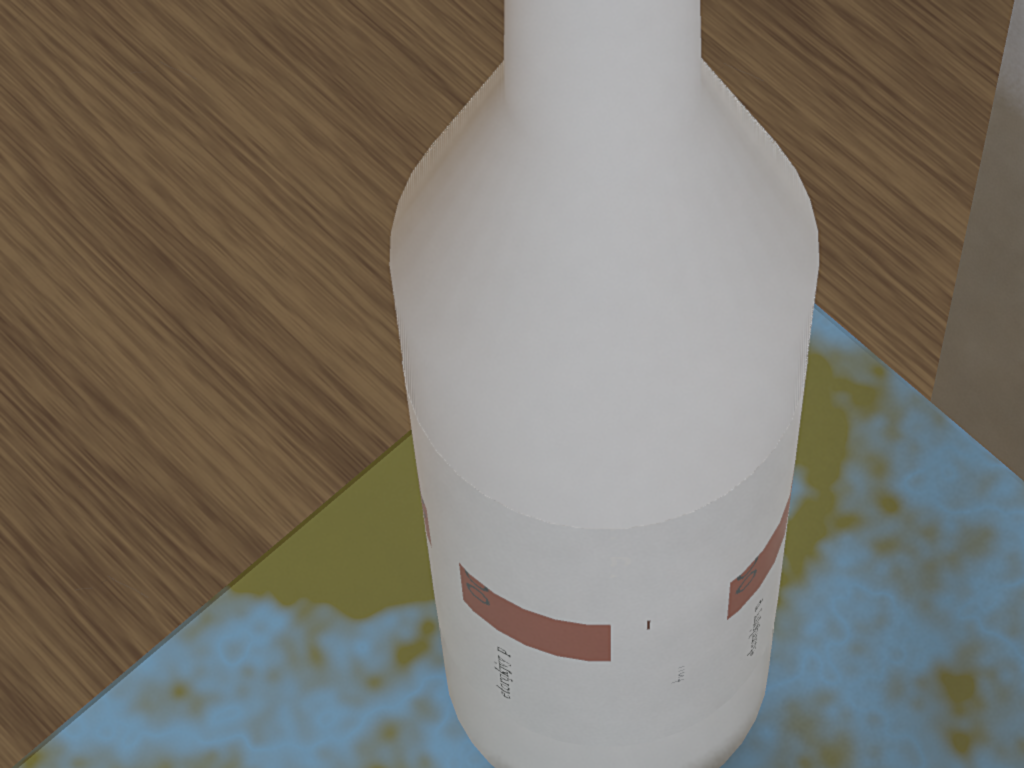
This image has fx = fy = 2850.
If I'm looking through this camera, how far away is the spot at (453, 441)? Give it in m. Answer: 0.513 m
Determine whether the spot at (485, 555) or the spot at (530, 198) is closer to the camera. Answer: the spot at (530, 198)
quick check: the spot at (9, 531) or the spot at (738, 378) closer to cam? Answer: the spot at (738, 378)
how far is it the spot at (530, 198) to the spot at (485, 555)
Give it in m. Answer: 0.108 m
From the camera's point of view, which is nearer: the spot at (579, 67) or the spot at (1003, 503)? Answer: the spot at (579, 67)
